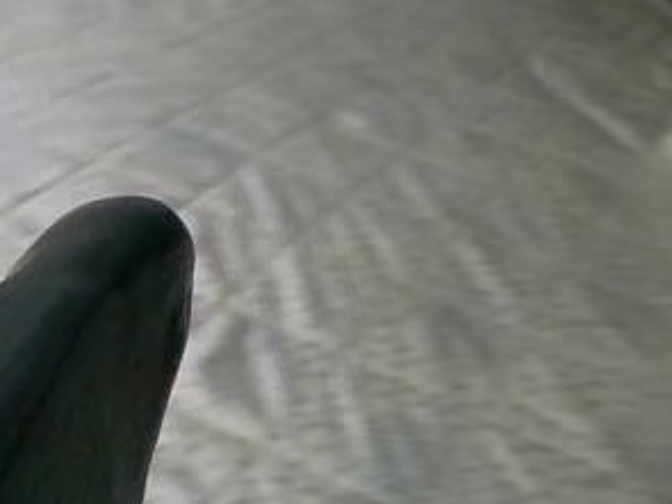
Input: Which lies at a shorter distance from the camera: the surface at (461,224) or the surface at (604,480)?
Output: the surface at (604,480)
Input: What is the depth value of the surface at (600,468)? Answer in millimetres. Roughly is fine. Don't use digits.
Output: five hundred seventy-one millimetres
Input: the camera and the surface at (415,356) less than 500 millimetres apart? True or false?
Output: false
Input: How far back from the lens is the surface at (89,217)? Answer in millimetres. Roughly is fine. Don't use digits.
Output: ninety-three millimetres
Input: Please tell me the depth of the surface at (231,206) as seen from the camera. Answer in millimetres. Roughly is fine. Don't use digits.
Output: seven hundred fifty-seven millimetres
